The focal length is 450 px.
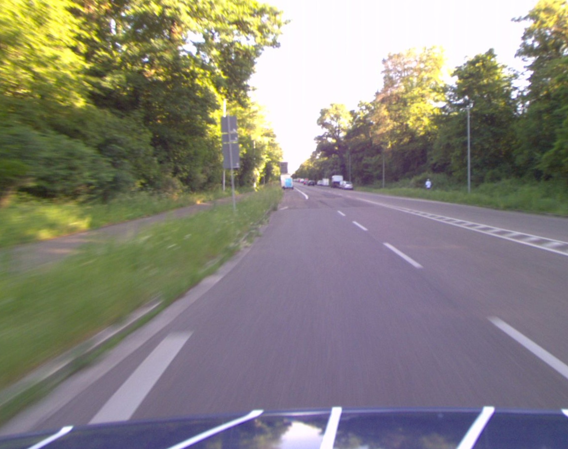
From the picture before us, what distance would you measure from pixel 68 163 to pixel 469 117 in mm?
36274

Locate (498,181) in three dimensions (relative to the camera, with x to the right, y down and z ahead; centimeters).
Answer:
(1903, -381, 3740)

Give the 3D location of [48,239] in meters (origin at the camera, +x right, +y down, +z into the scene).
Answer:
(-5.60, 0.29, 11.78)

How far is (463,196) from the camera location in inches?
1218

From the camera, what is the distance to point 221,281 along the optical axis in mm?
8091

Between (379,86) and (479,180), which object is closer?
(479,180)

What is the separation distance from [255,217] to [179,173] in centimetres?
1327

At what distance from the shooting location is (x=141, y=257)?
23.7 feet

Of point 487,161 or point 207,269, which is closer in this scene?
point 207,269

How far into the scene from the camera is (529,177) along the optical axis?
115ft

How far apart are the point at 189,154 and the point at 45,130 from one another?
38.4 ft

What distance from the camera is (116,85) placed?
20.6m

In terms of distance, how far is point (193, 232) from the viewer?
10.2m

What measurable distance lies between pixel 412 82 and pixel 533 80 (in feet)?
78.7

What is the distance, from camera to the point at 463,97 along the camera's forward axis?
151ft

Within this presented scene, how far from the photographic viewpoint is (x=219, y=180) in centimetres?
3786

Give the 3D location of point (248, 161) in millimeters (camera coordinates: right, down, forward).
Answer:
(-3541, -7009, 49811)

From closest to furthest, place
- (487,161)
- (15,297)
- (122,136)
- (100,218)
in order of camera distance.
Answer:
(15,297) → (100,218) → (122,136) → (487,161)

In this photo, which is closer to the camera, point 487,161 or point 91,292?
point 91,292

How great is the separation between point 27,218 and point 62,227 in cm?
97

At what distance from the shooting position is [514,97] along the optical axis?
44.5m

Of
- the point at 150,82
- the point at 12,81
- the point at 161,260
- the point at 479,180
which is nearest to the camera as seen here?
the point at 161,260

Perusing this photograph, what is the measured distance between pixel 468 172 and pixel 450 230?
35.7 metres
